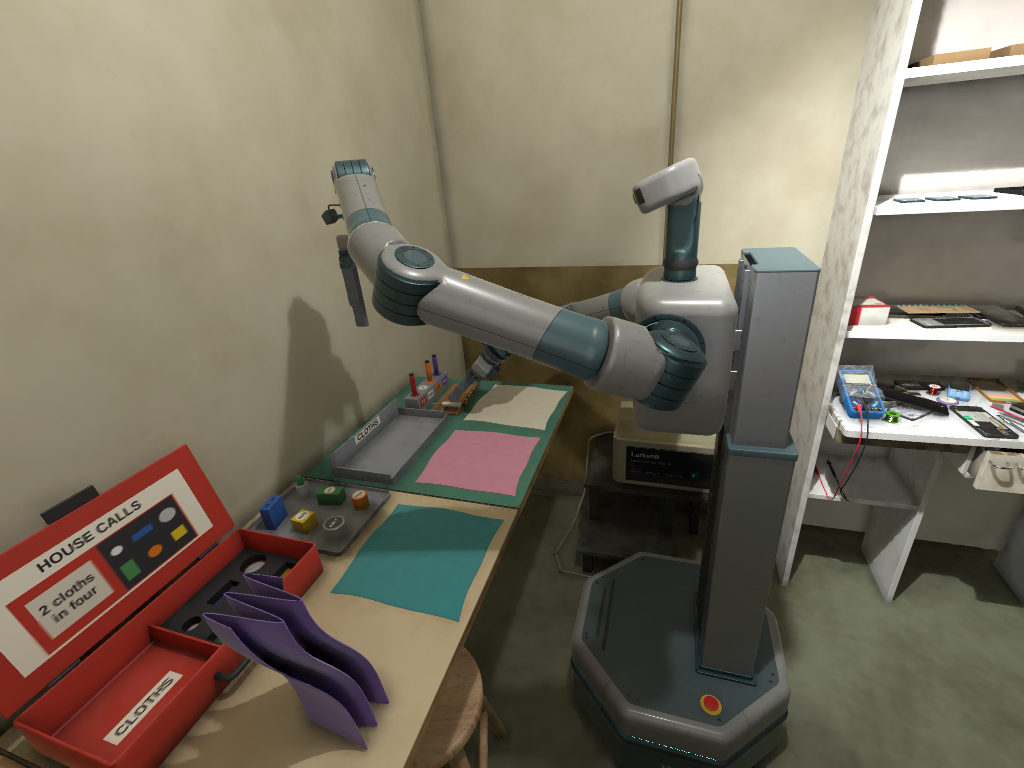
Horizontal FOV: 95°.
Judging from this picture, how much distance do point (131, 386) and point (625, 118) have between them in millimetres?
1556

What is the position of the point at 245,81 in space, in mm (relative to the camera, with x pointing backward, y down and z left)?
(-989, -635, 559)

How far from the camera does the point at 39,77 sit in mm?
672

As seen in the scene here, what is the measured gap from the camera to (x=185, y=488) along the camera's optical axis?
85.2cm

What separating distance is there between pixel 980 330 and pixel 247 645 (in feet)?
5.880

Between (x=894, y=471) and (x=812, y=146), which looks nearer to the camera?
(x=812, y=146)

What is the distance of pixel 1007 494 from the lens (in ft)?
5.297

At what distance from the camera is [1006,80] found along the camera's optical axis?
120.0 centimetres

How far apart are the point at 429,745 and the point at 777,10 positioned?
2.044m

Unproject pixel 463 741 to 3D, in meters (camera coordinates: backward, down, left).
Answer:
(-0.941, 0.713, 0.097)

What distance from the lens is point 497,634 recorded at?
1641 millimetres

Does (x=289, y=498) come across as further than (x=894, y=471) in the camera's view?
No

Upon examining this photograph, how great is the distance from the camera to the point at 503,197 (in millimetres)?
1796

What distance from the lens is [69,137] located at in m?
0.709

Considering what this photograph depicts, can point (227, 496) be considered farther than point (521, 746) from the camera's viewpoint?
No

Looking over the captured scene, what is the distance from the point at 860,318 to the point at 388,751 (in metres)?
1.545

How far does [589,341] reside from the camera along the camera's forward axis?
2.309 ft

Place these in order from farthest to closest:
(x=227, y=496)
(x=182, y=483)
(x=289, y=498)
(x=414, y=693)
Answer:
(x=289, y=498)
(x=227, y=496)
(x=182, y=483)
(x=414, y=693)

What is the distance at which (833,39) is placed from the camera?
1334 millimetres

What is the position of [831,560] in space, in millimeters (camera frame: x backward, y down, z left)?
(-1816, 680, -1231)

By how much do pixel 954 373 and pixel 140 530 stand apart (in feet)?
7.138

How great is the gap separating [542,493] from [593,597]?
2.928 ft

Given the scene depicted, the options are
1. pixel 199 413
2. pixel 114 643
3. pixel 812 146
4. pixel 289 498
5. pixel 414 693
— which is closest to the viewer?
pixel 414 693
